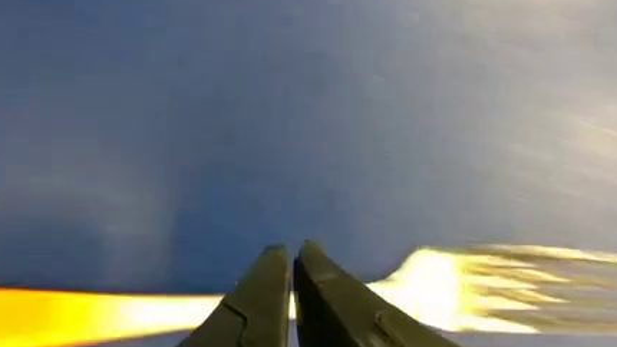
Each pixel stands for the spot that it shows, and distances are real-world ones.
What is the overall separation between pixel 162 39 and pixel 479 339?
0.475ft

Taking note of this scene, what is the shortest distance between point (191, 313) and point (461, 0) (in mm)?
145

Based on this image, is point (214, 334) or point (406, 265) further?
point (406, 265)

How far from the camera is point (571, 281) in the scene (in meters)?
0.176

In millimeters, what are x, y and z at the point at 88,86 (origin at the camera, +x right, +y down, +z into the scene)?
(-68, -27, 139)

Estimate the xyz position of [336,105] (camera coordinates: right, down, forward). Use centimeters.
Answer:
(0.9, -2.3, 16.1)

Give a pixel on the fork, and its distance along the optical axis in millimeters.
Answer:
(45, 321), 125 millimeters

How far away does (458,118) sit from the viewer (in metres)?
0.172

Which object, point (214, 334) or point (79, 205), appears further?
point (79, 205)

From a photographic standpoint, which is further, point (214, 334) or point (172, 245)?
point (172, 245)

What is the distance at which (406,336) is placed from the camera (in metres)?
0.065

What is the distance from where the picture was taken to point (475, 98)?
17.5 centimetres

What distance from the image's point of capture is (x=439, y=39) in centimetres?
17.5

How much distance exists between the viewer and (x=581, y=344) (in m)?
0.173

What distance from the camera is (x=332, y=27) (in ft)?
0.543

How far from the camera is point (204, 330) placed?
6.5cm

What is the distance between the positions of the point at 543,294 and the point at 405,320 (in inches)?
4.91

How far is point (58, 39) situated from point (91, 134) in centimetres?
3.1
